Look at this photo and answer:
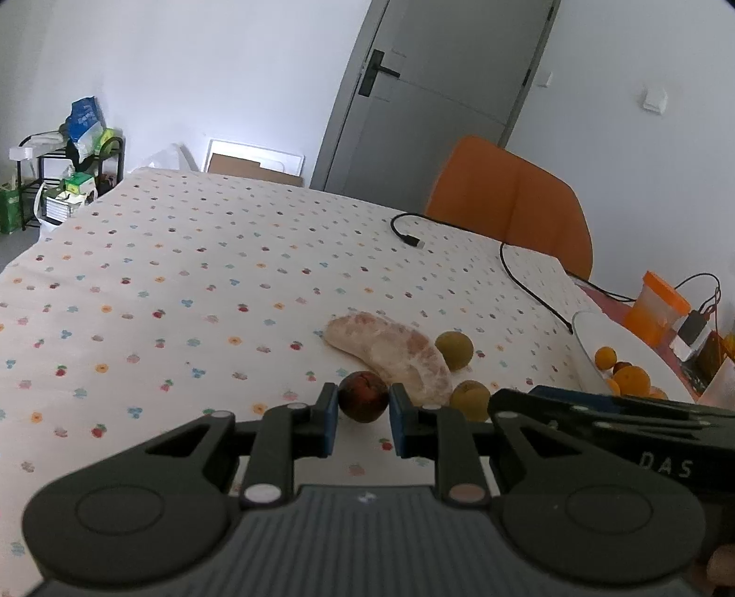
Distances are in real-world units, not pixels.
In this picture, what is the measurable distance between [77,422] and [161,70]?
5.651 ft

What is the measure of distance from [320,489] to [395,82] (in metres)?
1.672

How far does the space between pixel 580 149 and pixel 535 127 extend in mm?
362

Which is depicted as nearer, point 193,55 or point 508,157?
point 508,157

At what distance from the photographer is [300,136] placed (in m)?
1.473

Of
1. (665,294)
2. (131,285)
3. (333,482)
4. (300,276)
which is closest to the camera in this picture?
(333,482)

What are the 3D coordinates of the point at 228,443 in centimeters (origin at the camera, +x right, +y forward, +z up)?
(-3.7, 8.2, -3.8)

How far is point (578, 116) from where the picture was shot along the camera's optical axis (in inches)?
43.75

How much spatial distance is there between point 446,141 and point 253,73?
974 mm

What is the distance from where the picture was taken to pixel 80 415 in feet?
0.374

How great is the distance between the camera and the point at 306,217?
0.371 meters

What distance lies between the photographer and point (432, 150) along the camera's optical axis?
5.194 feet

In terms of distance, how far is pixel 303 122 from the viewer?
1.439 meters

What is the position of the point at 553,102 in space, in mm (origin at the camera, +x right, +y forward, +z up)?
(856, 1254, 910)

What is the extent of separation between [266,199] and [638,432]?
1.313 feet

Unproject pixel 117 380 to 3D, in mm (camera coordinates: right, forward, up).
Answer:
(-126, 139, -40)

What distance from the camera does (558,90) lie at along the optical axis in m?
1.215

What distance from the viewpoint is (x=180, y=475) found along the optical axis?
0.191 ft

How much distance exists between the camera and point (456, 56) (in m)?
1.320

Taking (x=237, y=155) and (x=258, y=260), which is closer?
(x=258, y=260)

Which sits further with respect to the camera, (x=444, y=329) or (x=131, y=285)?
(x=444, y=329)

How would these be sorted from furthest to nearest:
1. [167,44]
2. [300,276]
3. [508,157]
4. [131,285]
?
[167,44] → [508,157] → [300,276] → [131,285]

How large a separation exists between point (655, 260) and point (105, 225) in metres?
1.225
